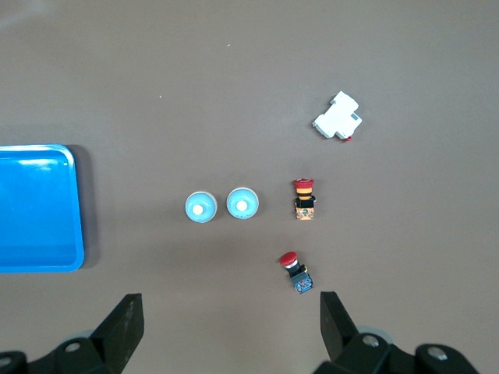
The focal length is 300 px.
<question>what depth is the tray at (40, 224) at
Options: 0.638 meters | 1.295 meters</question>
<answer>0.638 meters</answer>
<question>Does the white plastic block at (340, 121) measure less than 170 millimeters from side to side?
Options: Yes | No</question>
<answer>Yes</answer>
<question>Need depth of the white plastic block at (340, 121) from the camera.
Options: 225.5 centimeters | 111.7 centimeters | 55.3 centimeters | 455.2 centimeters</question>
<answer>55.3 centimeters</answer>
